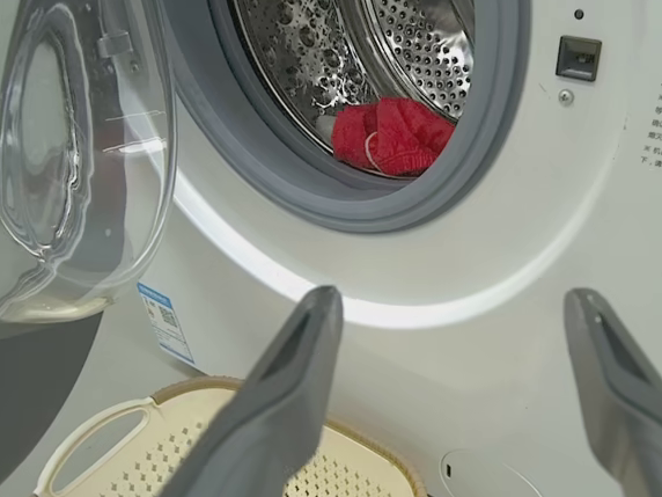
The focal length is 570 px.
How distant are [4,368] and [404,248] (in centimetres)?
25.5

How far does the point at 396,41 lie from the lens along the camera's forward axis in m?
0.704

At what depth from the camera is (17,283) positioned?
0.265 m

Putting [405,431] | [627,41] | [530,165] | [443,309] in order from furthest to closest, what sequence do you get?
1. [405,431]
2. [443,309]
3. [530,165]
4. [627,41]

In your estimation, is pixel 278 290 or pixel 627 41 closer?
pixel 627 41

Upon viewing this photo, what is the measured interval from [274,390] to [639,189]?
0.825ft

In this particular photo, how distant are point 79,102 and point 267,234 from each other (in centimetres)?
24.3

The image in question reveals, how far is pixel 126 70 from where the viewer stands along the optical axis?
0.340m

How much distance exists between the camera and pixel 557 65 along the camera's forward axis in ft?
0.917

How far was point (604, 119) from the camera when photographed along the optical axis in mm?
274

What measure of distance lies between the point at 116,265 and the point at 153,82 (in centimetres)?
12.0

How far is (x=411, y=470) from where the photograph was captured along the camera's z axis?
0.429 m

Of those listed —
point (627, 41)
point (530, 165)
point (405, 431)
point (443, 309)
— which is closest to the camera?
point (627, 41)

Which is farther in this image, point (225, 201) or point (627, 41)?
point (225, 201)

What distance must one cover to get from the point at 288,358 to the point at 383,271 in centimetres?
35.9

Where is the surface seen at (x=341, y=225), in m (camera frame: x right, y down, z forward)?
(0.010, -0.017, 0.445)

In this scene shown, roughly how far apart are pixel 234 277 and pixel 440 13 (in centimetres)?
38.4

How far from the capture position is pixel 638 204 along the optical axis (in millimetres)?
270

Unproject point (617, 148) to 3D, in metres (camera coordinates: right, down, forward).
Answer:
(0.142, -0.050, 0.264)

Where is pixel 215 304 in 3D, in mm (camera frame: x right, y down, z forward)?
(-113, 57, 598)

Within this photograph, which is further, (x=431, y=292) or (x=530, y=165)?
(x=431, y=292)

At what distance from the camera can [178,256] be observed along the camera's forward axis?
599 mm

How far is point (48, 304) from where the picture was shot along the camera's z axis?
273mm
